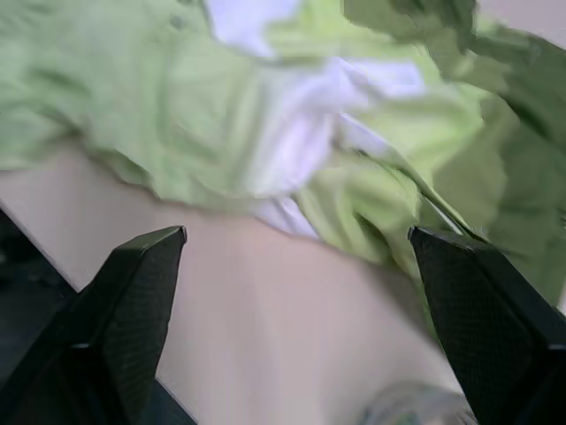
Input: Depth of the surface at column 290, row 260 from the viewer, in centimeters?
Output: 26.4 centimeters.
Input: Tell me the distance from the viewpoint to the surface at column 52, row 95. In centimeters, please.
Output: 26.4 centimeters.
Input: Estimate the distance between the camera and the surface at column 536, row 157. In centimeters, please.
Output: 28.2 centimeters.
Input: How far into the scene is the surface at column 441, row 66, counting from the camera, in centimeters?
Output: 29.2 centimeters.
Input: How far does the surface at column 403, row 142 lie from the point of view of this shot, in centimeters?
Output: 26.1 centimeters.
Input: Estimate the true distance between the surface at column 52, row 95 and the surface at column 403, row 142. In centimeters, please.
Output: 26.8 centimeters.
